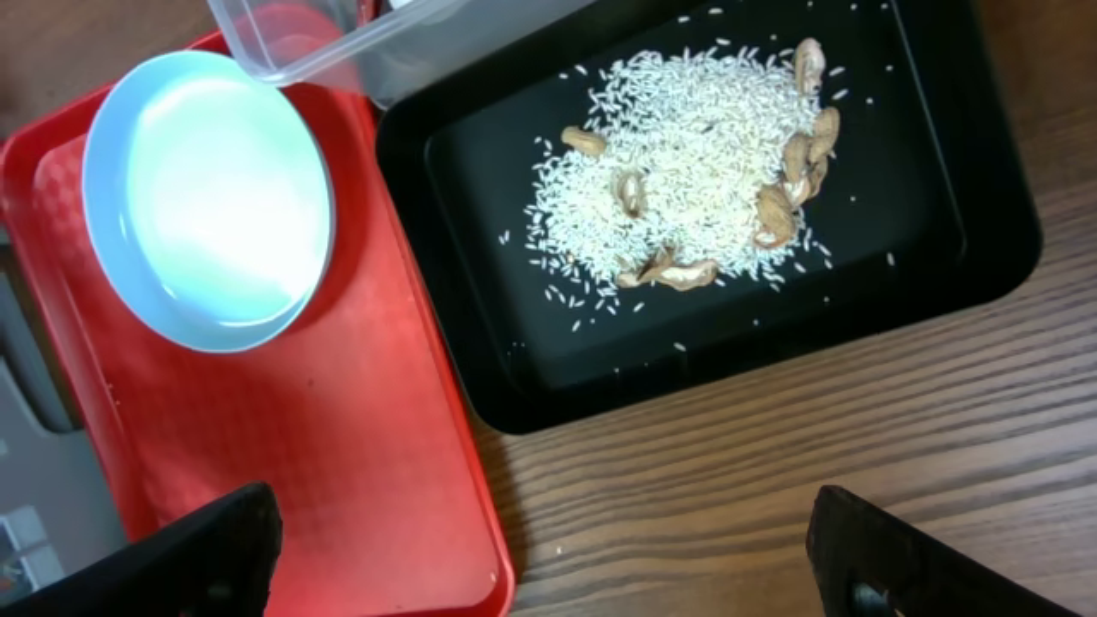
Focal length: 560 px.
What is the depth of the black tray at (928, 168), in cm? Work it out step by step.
Physical span ≈ 27.1 cm
Edges: (416, 259), (994, 92)
Span in the image = √((994 - 416)² + (259 - 92)²) = 602 px
Distance = focal length · physical span / span in the image = 560 · 27.1 / 602 = 25.2 cm
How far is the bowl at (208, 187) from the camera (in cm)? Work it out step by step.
Physical span ≈ 18.5 cm
Edges: (177, 52), (237, 349)
Span in the image = √((237 - 177)² + (349 - 52)²) = 303 px
Distance = focal length · physical span / span in the image = 560 · 18.5 / 303 = 34.2 cm
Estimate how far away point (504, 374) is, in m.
0.330
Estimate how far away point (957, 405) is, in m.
0.280
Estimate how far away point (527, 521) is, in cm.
35.2
